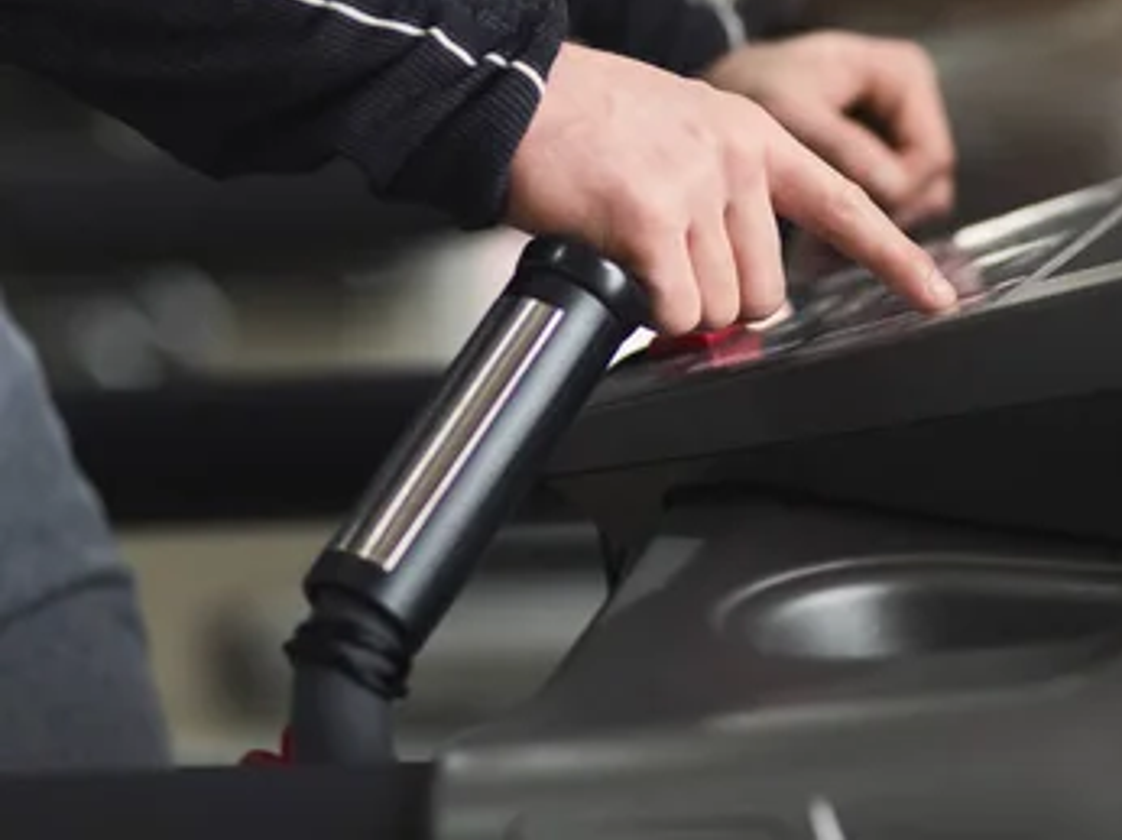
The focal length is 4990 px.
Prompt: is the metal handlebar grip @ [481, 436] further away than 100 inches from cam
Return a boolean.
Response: false

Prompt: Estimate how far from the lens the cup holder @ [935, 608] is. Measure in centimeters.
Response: roughly 184.6 centimeters

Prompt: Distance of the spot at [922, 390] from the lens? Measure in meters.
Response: roughly 1.832 meters

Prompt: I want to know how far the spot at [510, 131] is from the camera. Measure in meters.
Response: roughly 1.842 meters

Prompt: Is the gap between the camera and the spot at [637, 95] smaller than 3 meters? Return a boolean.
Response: true

